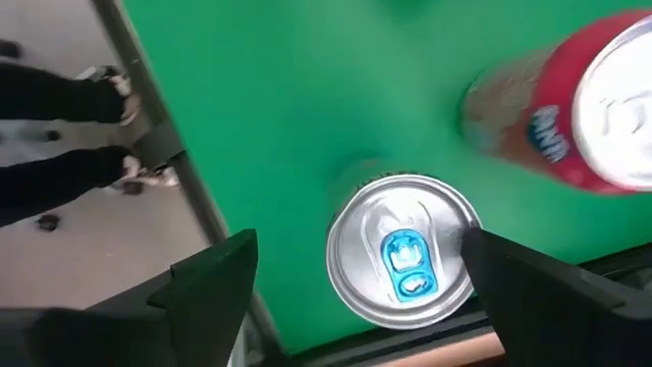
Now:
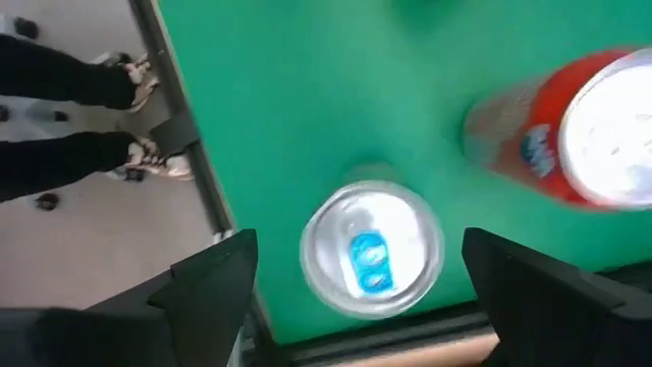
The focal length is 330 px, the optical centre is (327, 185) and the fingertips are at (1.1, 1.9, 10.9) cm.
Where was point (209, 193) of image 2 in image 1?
[200, 203]
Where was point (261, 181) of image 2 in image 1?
[254, 185]
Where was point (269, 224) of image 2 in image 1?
[266, 229]
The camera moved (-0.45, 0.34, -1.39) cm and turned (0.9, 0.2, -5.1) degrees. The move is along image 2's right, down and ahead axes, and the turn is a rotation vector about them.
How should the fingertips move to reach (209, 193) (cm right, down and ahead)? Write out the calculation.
Same point in image 1: (200, 203)
Lens distortion: small
With the camera's turn undone = (200, 203) rotated by (-0.9, -0.2, 5.1) degrees = (197, 197)
Disparity in x = 197 - 209 = -12 px
Pixels from centre = 197 - 327 = -130 px
Depth = (focal length * move right - pixels from centre * move ahead) / disparity = (330 * (-0.45) - (-130) * (-1.39)) / (-12) = (-148.5 - 180.7) / (-12) = -329.2 / (-12) = 27.4 cm
Right of the camera = (x - centre x) * depth / focal length = (209 - 327) * 27.4 / 330 = -9.8 cm
Down from the camera = (y - centre y) * depth / focal length = (193 - 185) * 27.4 / 330 = 0.7 cm
Offset = (right, down, depth) - fingertips = (-9.8, 0.7, 27.4) - (1.1, 1.9, 10.9) = (-10.9, -1.2, 16.5) cm
Between the fingers? no
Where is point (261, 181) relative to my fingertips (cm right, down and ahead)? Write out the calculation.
Same point in image 1: (254, 185)
Lens distortion: small
With the camera's turn undone = (254, 185) rotated by (-0.9, -0.2, 5.1) degrees = (253, 184)
Disparity in x = 253 - 261 = -8 px, too small to triangulate
Depth by eye ~ 27.3 cm
Right of the camera = (x - centre x) * depth / focal length = (261 - 327) * 27.3 / 330 = -5.5 cm
Down from the camera = (y - centre y) * depth / focal length = (181 - 185) * 27.3 / 330 = -0.3 cm
Offset = (right, down, depth) - fingertips = (-5.5, -0.3, 27.3) - (1.1, 1.9, 10.9) = (-6.6, -2.2, 16.4) cm
Between the fingers? no
